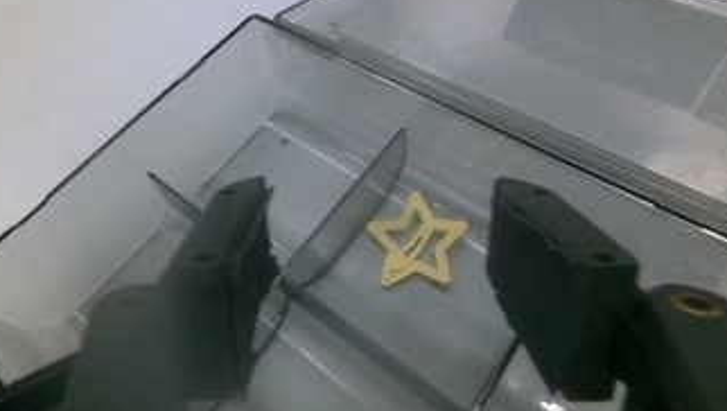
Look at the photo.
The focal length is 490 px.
What's the camera's distance to the small yellow star-shaped clip? No need to be exact. Use a full sentence. -> Judging by eye, the small yellow star-shaped clip is 6 in from the camera.
More than 4 in between the camera and the surface at column 308, row 159? Yes or no? -> Yes.
